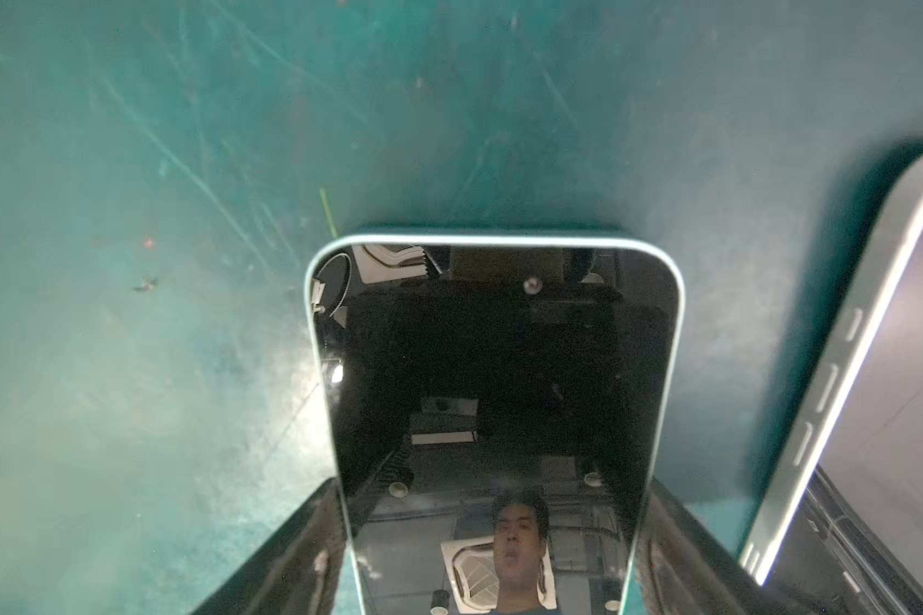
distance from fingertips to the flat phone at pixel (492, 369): 0.039 m
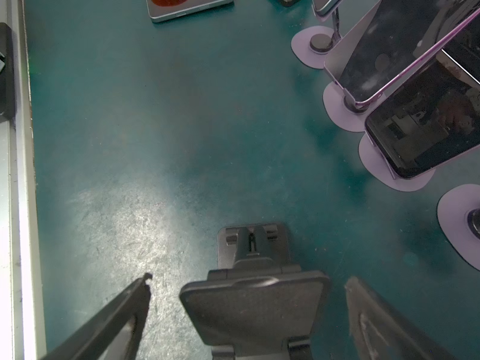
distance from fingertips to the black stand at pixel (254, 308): 0.012 m
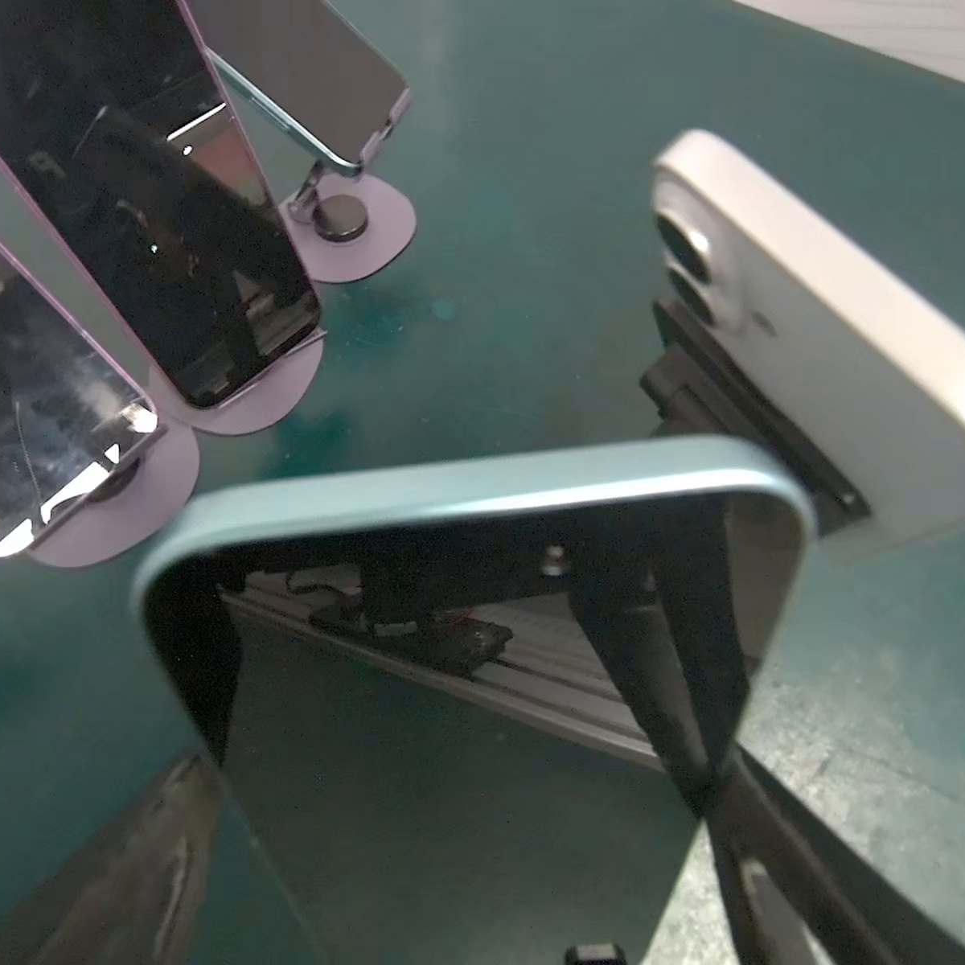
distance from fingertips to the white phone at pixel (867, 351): 0.088 m
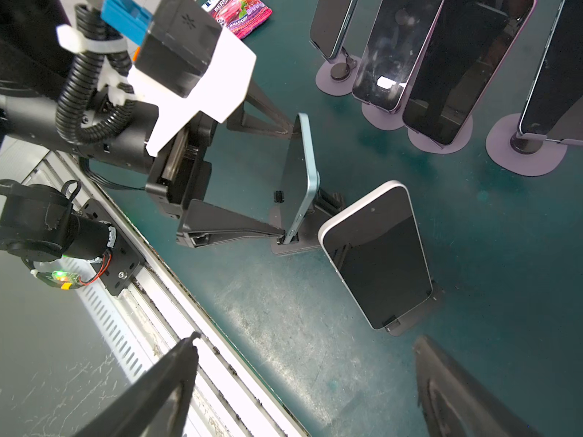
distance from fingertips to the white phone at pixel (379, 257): 0.121 m
